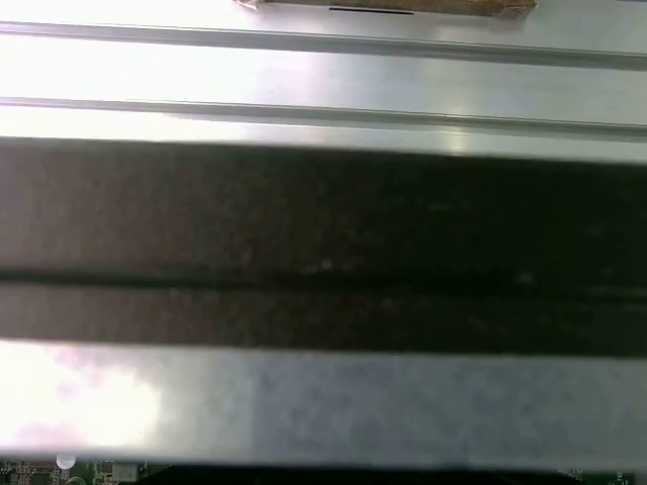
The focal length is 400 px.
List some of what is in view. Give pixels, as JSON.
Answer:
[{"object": "blurred dark case wall", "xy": [324, 244]}]

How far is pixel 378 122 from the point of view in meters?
0.207

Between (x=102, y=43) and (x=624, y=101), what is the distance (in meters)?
0.275

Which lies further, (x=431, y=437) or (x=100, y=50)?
(x=100, y=50)

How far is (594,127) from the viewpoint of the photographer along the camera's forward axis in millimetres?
210

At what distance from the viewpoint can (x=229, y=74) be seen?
20.5 centimetres

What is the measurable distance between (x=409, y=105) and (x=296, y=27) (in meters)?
0.071

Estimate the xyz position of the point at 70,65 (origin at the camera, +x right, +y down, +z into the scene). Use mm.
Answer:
(-128, -93, 202)

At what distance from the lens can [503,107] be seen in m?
0.209

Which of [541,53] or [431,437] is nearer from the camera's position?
[431,437]

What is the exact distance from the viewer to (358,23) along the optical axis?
20.8 cm

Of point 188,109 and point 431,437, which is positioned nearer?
point 431,437

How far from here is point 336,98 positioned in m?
0.206

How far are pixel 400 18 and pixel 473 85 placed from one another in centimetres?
5.2

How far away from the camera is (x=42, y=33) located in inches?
7.99

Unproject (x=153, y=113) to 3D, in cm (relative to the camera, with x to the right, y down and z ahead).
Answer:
(-8.6, -6.8, 20.4)

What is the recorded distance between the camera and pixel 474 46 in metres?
0.210

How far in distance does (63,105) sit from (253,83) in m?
0.097
